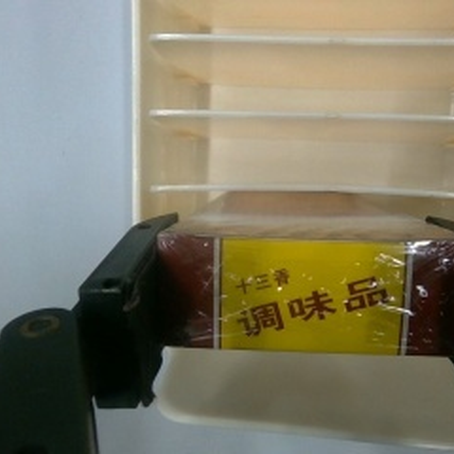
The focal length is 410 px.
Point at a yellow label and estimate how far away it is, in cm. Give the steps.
Pixel: (311, 296)
Opposite edges: (216, 292), (403, 299)
Size in pixels = √((403 - 216)² + (299 - 292)²) = 187 px
Actual size ≈ 3.1 cm
Distance = focal length · actual size / size in pixels = 410 · 3.1 / 187 = 6.8 cm
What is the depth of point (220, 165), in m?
0.197
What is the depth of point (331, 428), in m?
0.118
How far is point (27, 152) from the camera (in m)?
0.210
